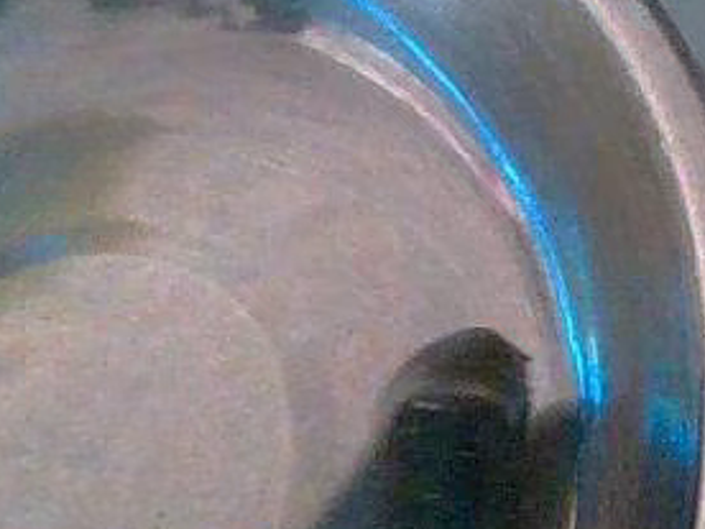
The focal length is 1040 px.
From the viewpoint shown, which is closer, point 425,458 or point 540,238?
point 425,458

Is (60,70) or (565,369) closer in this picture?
(565,369)

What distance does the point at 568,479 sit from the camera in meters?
0.101

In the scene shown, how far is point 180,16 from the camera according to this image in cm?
15.1

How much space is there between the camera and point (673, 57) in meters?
0.088

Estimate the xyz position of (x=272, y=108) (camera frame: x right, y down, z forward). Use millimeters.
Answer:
(-10, -21, 143)

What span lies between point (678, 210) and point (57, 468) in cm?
8.6

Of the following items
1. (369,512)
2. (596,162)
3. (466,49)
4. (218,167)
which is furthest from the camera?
(218,167)

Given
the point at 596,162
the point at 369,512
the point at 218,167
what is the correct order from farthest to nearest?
the point at 218,167, the point at 596,162, the point at 369,512

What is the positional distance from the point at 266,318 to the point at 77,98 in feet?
0.160

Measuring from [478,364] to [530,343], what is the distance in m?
0.030

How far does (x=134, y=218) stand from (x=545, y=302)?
6.3cm

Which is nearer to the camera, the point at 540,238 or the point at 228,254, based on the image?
the point at 540,238

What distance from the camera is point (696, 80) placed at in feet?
0.284

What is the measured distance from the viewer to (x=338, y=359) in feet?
0.413

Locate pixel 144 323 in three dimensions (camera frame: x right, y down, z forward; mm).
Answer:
(-26, 8, 139)

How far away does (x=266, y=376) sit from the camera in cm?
12.9

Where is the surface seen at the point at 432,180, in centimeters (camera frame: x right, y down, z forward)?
(1.0, -1.0, 12.7)

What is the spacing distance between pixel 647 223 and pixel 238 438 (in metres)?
0.060

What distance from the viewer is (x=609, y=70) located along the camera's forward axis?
0.092 metres

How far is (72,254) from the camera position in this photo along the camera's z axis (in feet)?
0.495

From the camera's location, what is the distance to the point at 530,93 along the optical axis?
0.363 ft

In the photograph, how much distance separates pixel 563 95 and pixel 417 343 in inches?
1.36
